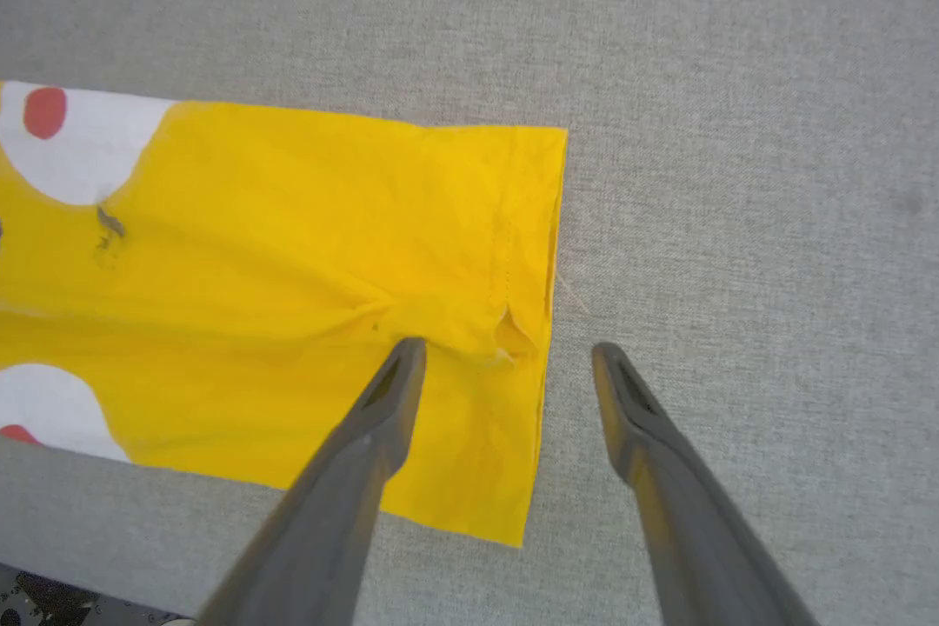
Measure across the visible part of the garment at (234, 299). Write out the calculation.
Physical span ≈ 13.0 cm
Edges: (219, 476), (251, 106)
Span in pixels = sqrt((251 - 219)^2 + (476 - 106)^2) = 371 px
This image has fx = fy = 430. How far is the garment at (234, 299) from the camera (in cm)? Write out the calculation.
Depth = focal length * physical span / span in pixels = 430 * 13.0 / 371 = 15.1 cm
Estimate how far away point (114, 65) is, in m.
0.16
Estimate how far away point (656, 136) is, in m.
0.15
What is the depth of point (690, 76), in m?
0.15
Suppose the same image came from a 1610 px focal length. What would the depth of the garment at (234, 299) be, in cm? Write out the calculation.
Depth = focal length * physical span / span in pixels = 1610 * 13.0 / 371 = 56.4 cm
